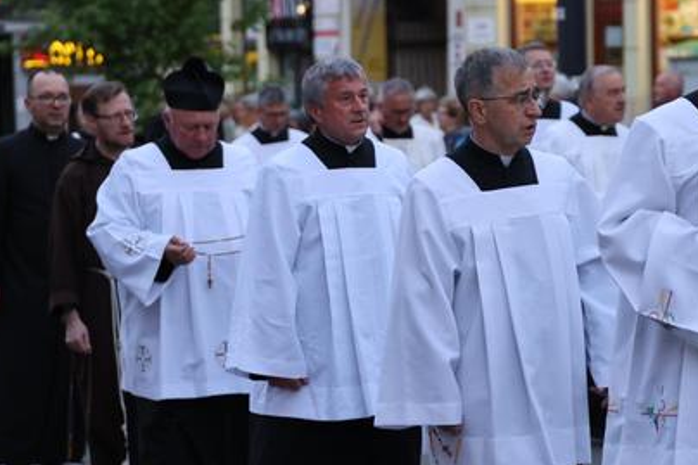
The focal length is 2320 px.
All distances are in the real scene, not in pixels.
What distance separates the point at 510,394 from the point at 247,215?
271 cm

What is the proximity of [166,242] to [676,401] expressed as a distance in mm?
3853

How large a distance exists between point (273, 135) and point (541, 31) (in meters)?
13.1

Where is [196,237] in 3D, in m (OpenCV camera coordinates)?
(-0.68, 0.02, 10.40)

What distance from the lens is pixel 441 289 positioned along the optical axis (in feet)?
24.7

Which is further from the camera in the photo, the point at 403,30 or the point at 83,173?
the point at 403,30

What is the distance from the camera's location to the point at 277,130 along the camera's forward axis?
1710 cm

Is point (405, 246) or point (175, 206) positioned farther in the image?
point (175, 206)

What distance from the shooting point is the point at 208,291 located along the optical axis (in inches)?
410

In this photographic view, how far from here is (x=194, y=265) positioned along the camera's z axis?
1043 centimetres

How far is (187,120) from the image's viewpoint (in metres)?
10.4

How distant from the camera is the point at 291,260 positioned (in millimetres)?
8962

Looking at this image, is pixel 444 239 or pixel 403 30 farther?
pixel 403 30

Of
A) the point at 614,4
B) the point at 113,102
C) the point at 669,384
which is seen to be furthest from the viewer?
the point at 614,4

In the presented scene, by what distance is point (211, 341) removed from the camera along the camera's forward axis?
10.3 metres

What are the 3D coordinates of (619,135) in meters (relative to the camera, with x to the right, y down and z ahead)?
(1.65, -0.59, 14.15)

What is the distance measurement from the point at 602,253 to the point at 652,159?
360mm

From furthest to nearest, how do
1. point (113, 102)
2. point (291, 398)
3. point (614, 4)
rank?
point (614, 4), point (113, 102), point (291, 398)

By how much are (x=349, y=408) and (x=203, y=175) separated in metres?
1.94

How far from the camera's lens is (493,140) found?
25.2 feet

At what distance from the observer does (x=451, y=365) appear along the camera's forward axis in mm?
7547

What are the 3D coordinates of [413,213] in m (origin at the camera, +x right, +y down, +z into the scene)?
(0.21, -0.06, 7.61)

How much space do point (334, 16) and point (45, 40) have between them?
1003cm
